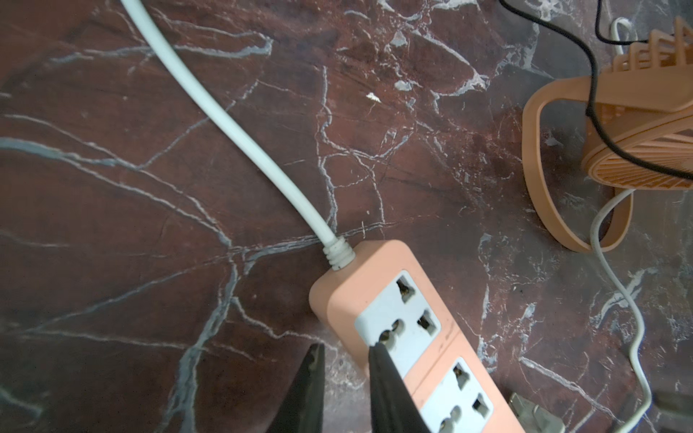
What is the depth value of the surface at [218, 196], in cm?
11.6 centimetres.
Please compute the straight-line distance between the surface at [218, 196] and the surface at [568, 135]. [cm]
29.7 centimetres.
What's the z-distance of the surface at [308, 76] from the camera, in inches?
5.5 inches.
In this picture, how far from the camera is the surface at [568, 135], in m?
0.226 metres.
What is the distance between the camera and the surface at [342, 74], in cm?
14.8 centimetres.
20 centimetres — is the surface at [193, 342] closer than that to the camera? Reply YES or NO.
YES.
